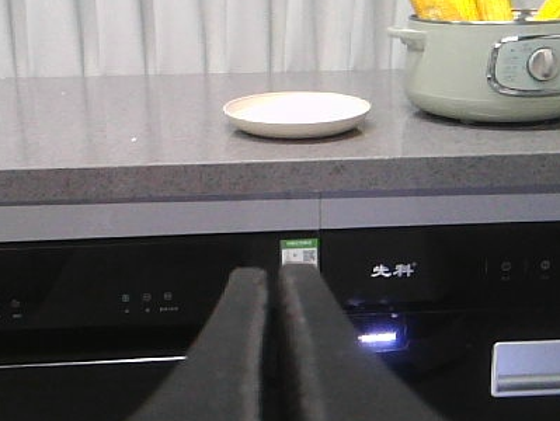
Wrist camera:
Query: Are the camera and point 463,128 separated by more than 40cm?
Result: Yes
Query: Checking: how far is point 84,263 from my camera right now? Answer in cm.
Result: 81.0cm or so.
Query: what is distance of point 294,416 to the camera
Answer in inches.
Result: Looks like 3.7in.
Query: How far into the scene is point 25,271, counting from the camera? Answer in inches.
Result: About 31.8in.
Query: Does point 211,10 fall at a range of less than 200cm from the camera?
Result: Yes
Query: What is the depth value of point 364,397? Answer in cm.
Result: About 7.9cm from the camera.
